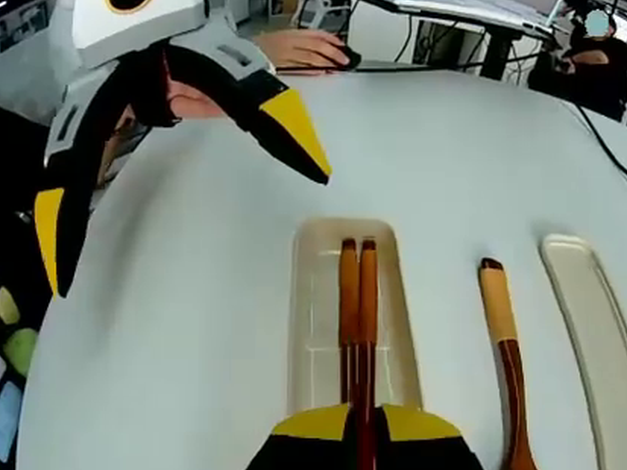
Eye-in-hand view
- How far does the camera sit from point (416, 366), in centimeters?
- 13.6cm.
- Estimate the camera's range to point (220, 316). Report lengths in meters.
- 0.159m.
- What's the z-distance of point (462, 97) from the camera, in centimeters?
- 34.6cm.
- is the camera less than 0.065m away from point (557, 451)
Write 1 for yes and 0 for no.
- 0
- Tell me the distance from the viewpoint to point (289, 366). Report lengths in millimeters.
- 140mm.
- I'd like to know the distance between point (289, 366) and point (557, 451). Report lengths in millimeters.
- 143mm.
